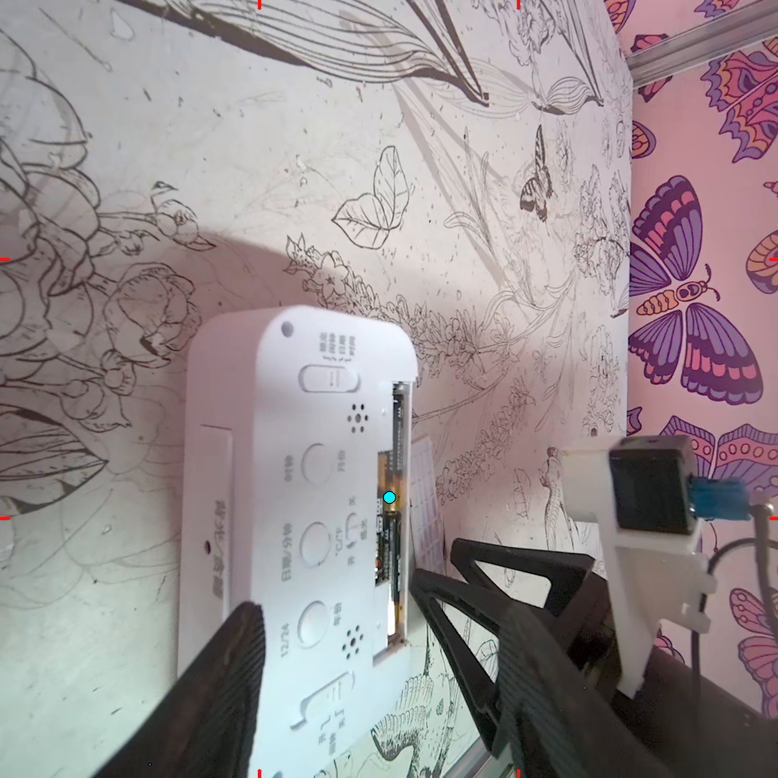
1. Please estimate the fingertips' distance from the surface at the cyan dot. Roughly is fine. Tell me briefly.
The fingertips are 6 centimeters from the surface at the cyan dot.
